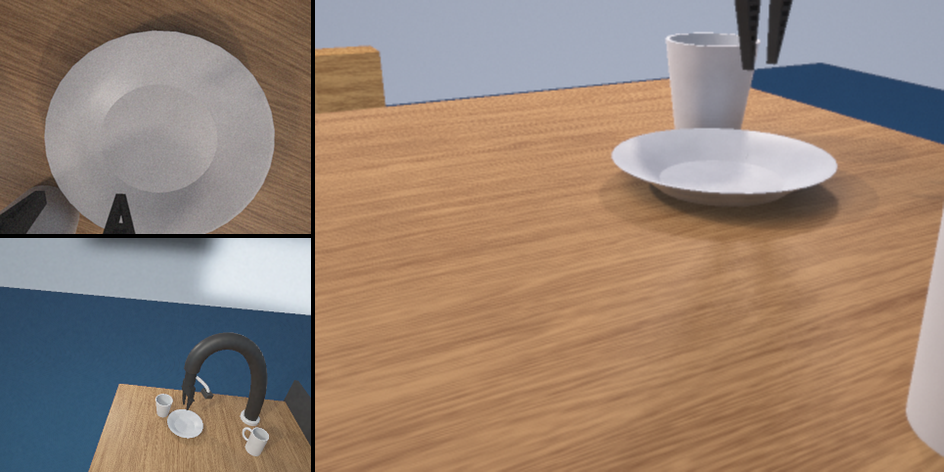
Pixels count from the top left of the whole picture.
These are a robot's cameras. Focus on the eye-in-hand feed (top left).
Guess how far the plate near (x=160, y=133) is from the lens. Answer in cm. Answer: It's 18.2 centimeters away.
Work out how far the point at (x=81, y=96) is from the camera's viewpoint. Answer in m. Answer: 0.163 meters or so.
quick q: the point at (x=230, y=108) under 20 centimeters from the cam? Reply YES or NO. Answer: YES
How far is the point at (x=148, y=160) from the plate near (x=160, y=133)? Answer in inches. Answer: Estimated: 1.0 inches.
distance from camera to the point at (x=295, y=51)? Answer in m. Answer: Depth: 0.164 meters.
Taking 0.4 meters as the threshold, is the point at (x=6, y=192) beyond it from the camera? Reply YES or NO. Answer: NO
